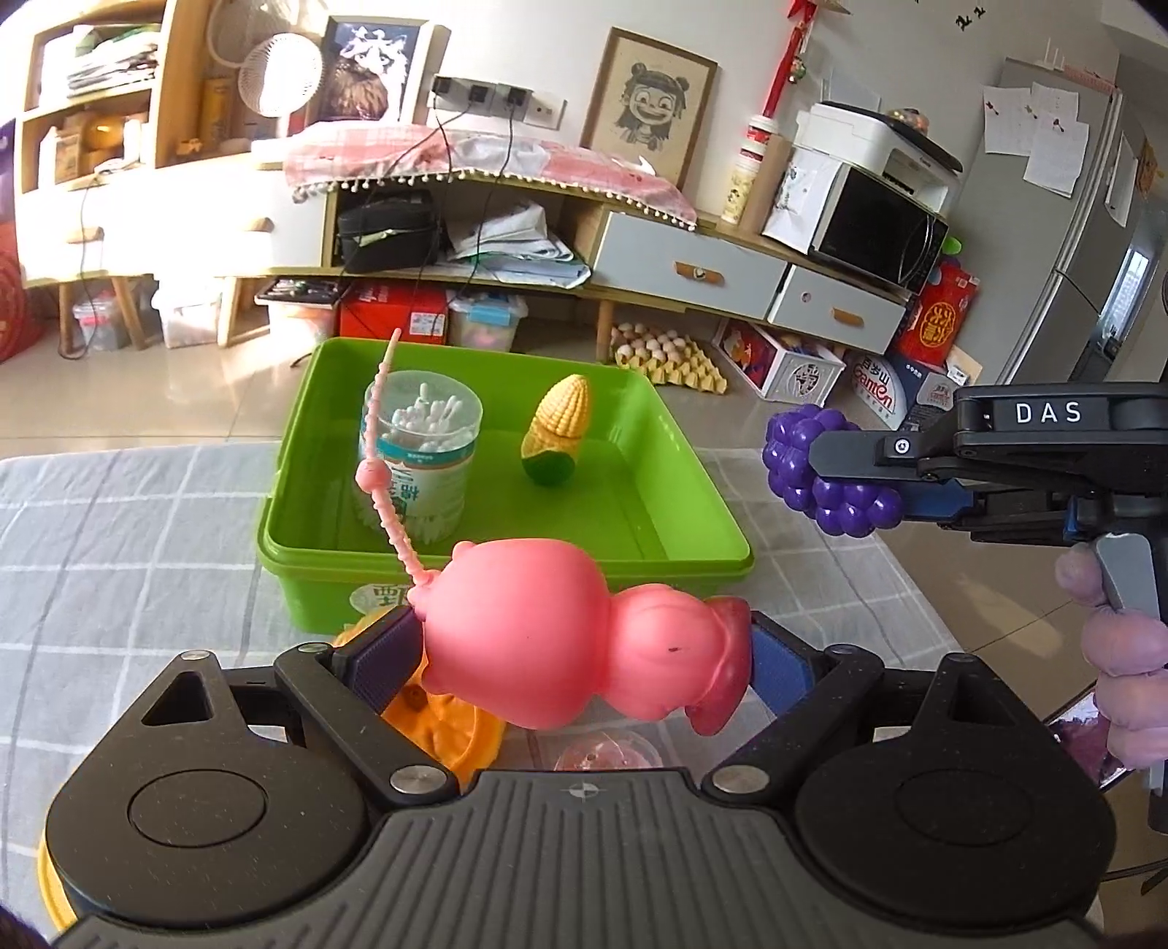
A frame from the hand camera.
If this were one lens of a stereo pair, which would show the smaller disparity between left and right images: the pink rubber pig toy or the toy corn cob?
the toy corn cob

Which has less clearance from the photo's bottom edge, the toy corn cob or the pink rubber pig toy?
the pink rubber pig toy

